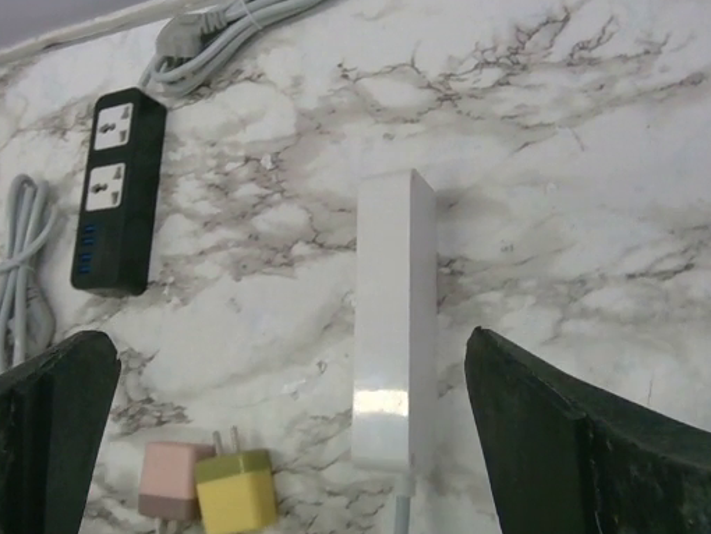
Query: How far is it, along the gripper's heading, from the fingertips to the black power strip located at (x=119, y=204)? Tell me briefly.
Result: 239 millimetres ahead.
Query: tcp to the yellow charger located at (x=233, y=476) along the approach axis, how far
Tell me briefly.
Result: Still 53 millimetres.
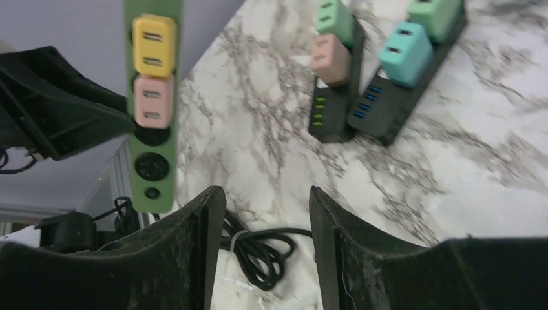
Query: How far is it, along the gripper's heading, from the fingertips to the yellow plug located at (x=154, y=28)? Tell me briefly.
Result: 123 millimetres ahead.
Query: tcp to the green power strip located at (x=153, y=141) along the approach axis, how far
Tell me briefly.
Result: Still 119 millimetres.
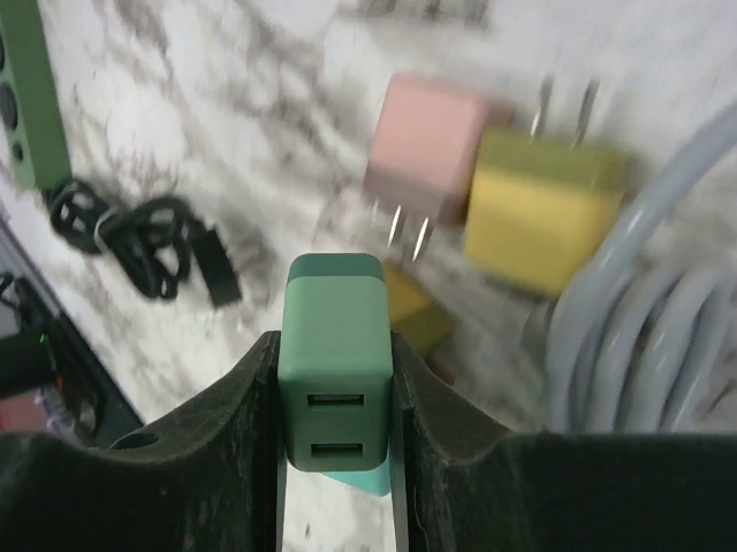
Query: How far is it, along the gripper's heading, from the fingertips to the green power strip located at (x=17, y=39)? Tell me briefly.
Result: 306 millimetres ahead.
Query: tcp to the yellow charger located at (x=549, y=183) along the approach axis, how far
Tell me briefly.
Result: Still 32 millimetres.
